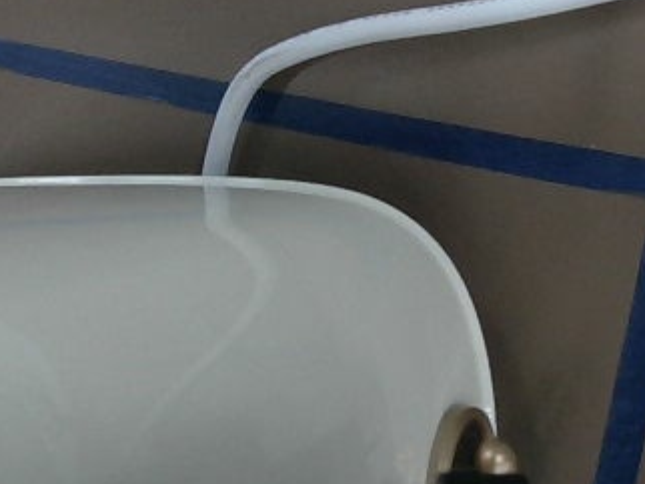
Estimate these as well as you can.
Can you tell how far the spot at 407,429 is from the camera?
It's 7.1 in away.

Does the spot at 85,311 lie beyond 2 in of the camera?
yes

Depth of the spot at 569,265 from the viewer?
Roughly 8.9 in.

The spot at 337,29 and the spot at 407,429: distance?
Somewhere around 4.6 in.

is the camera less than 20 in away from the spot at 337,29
yes

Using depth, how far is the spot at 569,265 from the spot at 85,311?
5.1 in

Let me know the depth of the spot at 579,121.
I'd say 8.7 in.

